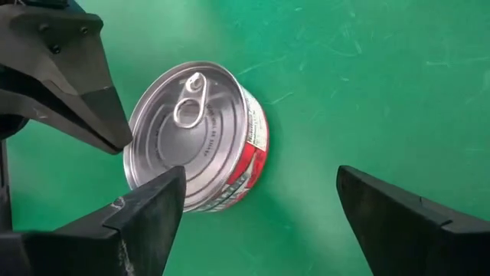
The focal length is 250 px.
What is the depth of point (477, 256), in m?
0.050
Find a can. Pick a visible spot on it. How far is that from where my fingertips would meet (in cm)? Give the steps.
Where the fingertips would meet: at (268, 178), depth ≈ 10.9 cm
Can: at (200, 127), depth ≈ 13.8 cm
Ahead = object depth - fingertip depth = 13.8 - 10.9 = 2.9 cm
Right of the fingertips ≈ -3.5 cm
Down from the fingertips ≈ -2.3 cm
Total distance = sqrt(ahead^2 + right^2 + down^2) = sqrt(2.9^2 + (-3.5)^2 + (-2.3)^2) = 5.1 cm
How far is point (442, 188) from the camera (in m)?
0.107
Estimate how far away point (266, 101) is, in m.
0.157
